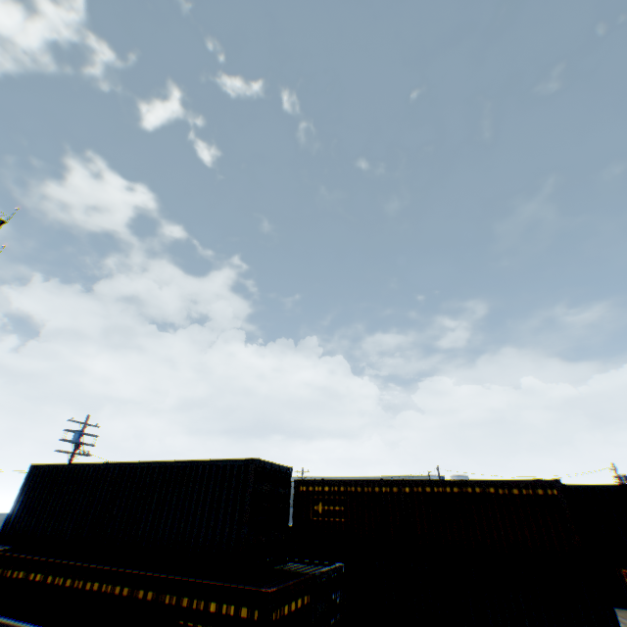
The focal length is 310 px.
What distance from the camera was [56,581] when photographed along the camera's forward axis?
9.65 metres

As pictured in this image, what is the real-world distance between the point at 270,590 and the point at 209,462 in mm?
4710

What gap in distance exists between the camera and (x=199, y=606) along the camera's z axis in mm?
7746

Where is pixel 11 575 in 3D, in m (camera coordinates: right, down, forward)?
(-10.05, 8.72, 10.43)

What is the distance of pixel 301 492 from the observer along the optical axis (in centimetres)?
1680

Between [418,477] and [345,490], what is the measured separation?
149 feet

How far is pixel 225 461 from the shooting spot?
10.7 m

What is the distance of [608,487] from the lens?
46.5 ft

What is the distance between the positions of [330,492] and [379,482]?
263 cm

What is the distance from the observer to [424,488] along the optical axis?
48.3ft

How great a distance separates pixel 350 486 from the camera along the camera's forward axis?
52.6 feet

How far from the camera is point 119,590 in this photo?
8.73 meters

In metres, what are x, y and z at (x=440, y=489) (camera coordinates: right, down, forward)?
(5.85, 8.11, 14.46)

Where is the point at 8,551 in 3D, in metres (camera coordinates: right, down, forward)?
(-11.73, 9.13, 12.05)

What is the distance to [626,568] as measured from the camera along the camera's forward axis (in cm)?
1772
